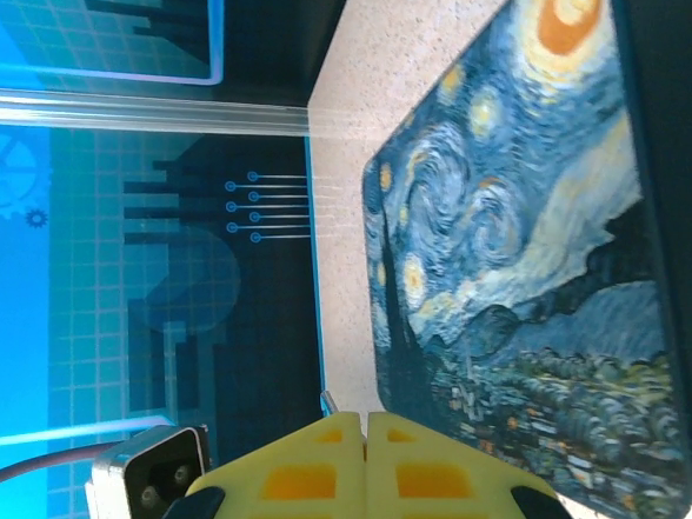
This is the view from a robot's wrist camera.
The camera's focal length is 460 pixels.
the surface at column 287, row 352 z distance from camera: 79 cm
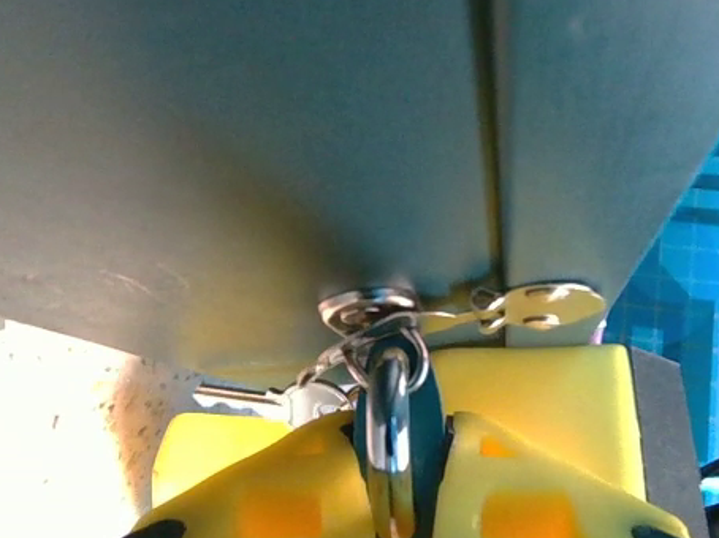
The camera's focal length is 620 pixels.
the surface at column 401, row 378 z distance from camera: 7 cm
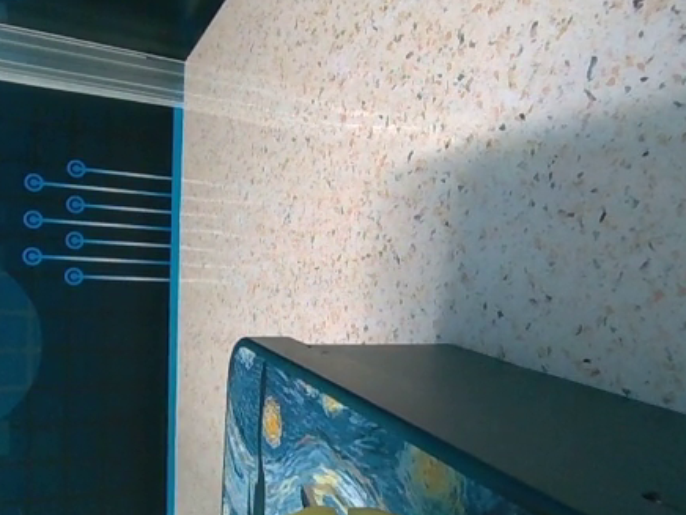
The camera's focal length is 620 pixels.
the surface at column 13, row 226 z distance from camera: 60 cm
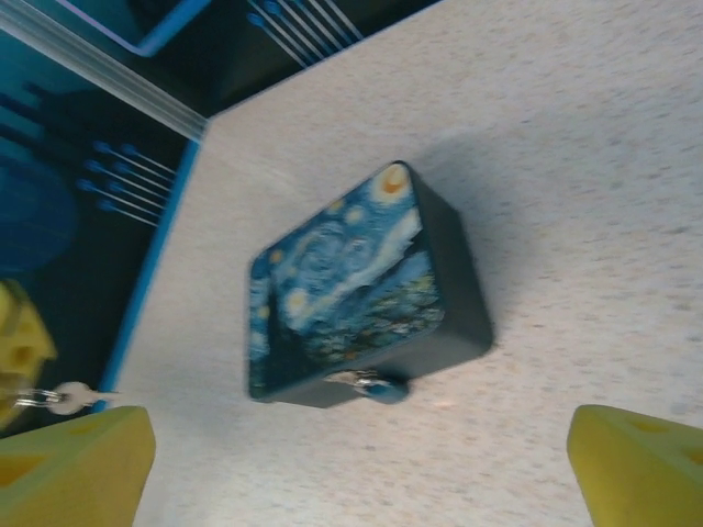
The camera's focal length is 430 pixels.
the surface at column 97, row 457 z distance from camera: 8 cm
